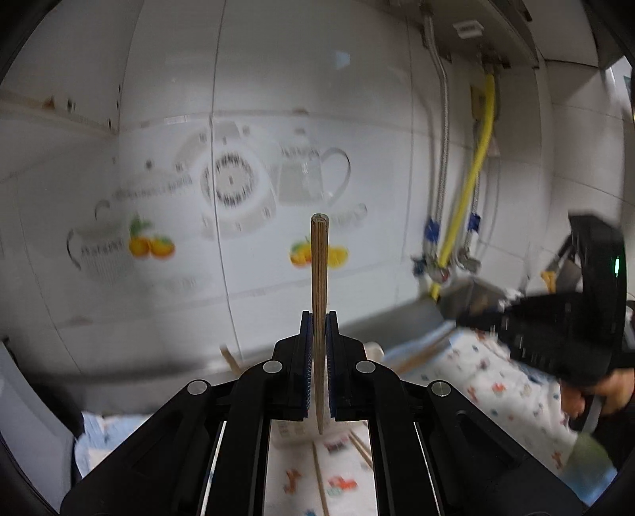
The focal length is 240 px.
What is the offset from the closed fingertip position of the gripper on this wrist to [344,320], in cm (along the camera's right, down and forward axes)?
(4.7, 8.6, 32.5)

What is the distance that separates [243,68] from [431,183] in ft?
1.289

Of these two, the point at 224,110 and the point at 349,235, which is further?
the point at 349,235

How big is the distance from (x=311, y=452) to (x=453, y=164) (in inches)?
24.18

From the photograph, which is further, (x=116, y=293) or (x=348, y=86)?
(x=348, y=86)

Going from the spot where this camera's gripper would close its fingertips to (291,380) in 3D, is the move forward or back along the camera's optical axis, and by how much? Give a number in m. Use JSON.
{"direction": "back", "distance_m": 0.056}

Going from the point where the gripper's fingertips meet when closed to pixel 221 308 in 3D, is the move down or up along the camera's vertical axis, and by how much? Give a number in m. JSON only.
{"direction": "down", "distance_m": 0.041}

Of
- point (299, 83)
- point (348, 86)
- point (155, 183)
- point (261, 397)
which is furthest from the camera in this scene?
point (348, 86)

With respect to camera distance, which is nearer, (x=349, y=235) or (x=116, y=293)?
(x=116, y=293)

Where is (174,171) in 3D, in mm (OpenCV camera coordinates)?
(-176, -103, 244)

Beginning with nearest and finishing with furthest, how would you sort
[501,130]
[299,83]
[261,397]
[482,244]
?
[261,397], [299,83], [501,130], [482,244]

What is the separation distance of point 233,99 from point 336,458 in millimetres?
535

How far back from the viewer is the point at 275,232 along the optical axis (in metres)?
0.334

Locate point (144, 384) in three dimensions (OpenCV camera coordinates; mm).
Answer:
(-284, 206, 279)

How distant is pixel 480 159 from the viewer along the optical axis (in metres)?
0.367

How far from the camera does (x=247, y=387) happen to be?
66 mm

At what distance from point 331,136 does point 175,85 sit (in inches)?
8.96

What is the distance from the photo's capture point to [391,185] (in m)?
0.396

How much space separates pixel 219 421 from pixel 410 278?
0.496 m

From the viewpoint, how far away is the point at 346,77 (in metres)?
0.293

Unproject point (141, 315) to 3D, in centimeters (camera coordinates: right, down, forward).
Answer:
(-25.9, 8.5, 27.7)

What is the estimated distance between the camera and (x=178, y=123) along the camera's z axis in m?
0.225

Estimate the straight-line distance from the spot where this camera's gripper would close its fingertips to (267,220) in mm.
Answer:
221

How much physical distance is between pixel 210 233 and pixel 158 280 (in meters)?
0.099

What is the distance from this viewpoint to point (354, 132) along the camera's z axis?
1.089ft

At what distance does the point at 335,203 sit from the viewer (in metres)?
0.361

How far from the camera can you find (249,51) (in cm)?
22.4
